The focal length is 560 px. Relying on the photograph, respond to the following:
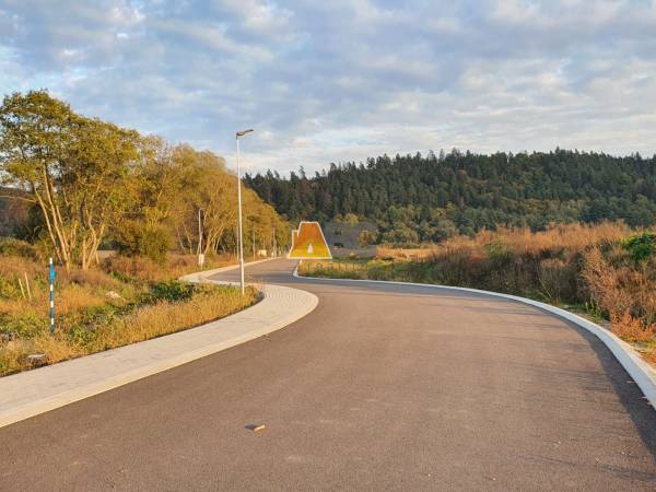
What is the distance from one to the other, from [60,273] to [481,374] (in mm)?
26702

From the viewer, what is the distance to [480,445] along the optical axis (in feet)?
16.2

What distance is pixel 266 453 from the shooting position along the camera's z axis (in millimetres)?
4793

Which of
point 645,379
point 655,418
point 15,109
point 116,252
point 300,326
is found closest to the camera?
point 655,418

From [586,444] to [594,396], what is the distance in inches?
73.3

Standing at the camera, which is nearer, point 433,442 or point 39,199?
point 433,442

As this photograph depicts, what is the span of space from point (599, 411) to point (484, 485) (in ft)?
8.60

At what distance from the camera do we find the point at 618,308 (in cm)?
1360

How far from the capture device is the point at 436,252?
29736 millimetres

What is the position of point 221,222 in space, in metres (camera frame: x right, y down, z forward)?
(-11.65, -2.56, 60.81)

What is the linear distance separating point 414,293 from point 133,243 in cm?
2677

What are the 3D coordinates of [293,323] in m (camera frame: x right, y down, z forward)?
(-0.82, 1.83, 13.18)

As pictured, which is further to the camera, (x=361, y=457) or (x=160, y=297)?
(x=160, y=297)

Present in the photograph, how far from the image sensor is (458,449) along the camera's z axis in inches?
190

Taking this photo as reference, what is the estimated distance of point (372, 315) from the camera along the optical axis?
47.2 feet

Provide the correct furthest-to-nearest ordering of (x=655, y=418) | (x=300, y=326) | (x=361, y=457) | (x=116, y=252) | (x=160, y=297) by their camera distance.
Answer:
(x=116, y=252) > (x=160, y=297) > (x=300, y=326) > (x=655, y=418) > (x=361, y=457)

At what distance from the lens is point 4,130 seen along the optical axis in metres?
30.1

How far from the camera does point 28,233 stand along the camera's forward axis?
143ft

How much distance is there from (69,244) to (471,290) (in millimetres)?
26205

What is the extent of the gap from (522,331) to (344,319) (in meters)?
4.19

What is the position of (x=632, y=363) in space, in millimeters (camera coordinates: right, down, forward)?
(4440, 1715, 8058)

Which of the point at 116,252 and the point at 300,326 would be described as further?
the point at 116,252

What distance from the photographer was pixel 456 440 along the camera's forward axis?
5.08 meters
